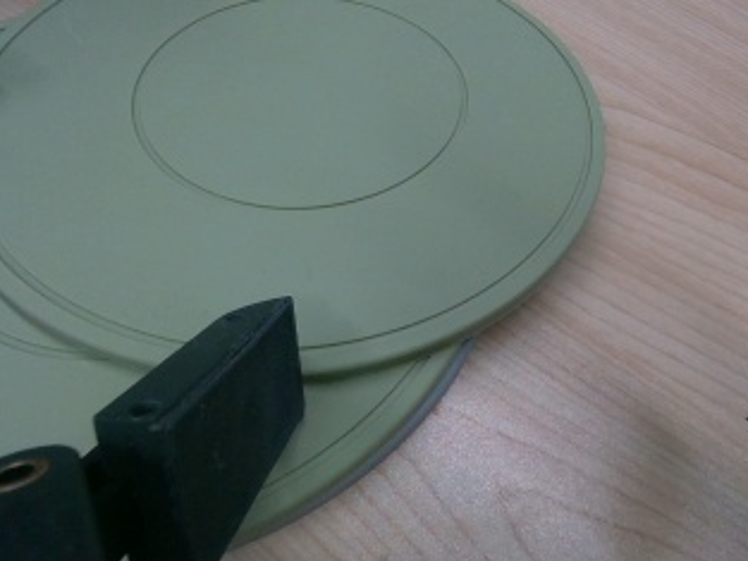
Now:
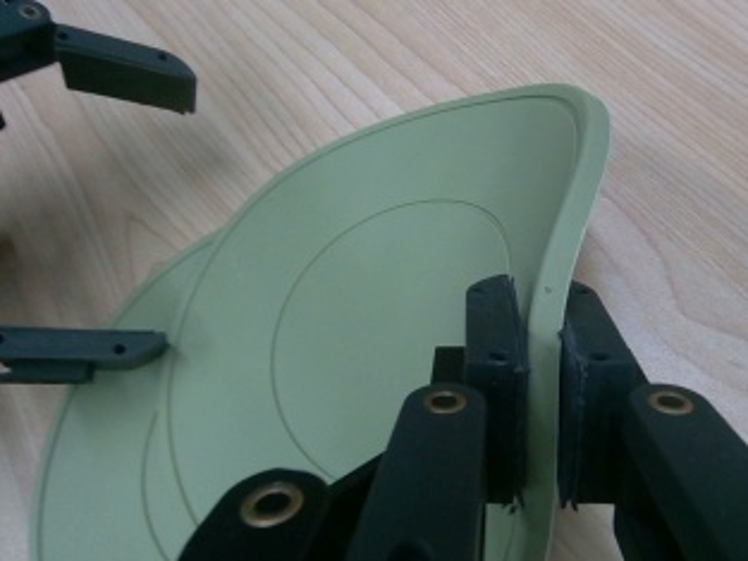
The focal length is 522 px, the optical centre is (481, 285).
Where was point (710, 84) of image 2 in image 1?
out of view
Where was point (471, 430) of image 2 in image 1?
on the gripper
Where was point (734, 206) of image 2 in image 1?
[601, 32]
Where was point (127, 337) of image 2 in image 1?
moved
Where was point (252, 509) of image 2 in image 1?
on the gripper
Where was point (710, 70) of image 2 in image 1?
out of view
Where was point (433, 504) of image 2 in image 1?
on the gripper
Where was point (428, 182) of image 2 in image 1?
out of view
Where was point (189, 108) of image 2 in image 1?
out of view
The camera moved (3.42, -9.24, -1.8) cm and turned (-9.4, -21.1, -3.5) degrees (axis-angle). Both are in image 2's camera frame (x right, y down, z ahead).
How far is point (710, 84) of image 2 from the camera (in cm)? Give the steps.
Match in image 1: out of view, so can't triangulate
Depth by eye ≈ 18.2 cm
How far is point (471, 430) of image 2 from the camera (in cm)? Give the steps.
Match in image 1: it moves with the camera, so can't triangulate
Depth by eye ≈ 6.4 cm
